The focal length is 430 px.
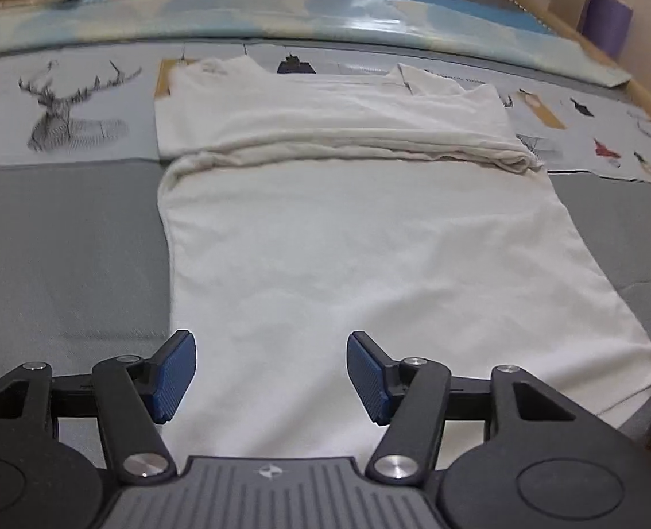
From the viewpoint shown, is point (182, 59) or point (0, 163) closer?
point (0, 163)

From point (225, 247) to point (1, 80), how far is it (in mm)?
476

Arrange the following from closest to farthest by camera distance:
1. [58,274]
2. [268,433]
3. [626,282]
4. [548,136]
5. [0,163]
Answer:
[268,433] → [58,274] → [0,163] → [626,282] → [548,136]

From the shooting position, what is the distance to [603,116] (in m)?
0.743

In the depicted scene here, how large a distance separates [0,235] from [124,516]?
36.6 centimetres

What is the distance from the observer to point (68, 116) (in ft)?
1.379

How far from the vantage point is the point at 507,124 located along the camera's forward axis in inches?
20.52

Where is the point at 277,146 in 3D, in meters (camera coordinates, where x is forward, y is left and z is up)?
(0.420, 0.047, 0.119)

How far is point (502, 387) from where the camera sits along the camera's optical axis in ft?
0.290

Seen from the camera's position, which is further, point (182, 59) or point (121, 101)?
point (182, 59)

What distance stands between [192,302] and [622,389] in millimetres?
374

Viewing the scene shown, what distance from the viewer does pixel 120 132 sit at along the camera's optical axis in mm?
416

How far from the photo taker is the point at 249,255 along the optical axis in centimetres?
33.6

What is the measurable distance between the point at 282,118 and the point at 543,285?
1.066ft

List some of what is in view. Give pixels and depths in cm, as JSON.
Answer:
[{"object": "white shirt", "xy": [343, 227], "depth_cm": 37.7}]

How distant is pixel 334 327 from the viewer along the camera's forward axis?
0.305 meters

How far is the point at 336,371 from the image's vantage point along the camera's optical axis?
0.281 meters

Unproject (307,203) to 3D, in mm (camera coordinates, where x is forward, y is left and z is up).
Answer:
(389, 16, 55)
